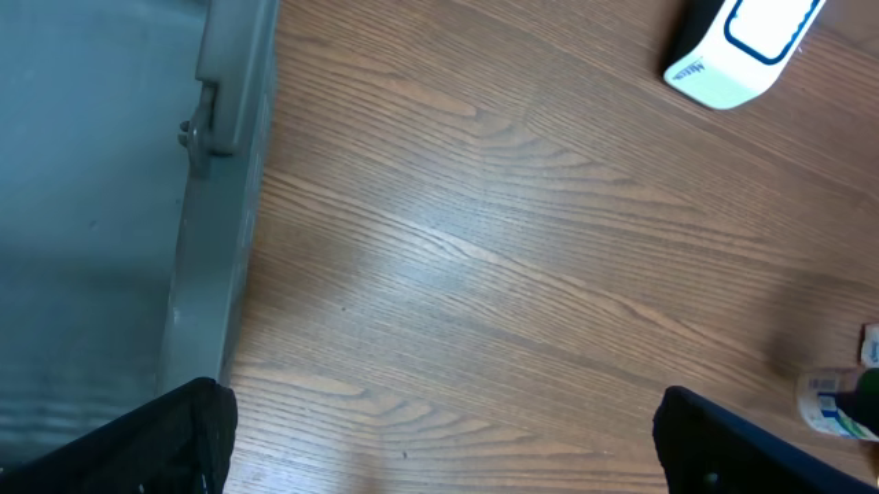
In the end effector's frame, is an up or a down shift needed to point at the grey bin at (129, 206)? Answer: down
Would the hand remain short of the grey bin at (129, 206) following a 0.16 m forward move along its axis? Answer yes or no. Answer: yes
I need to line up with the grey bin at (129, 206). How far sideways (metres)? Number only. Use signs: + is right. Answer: -0.253
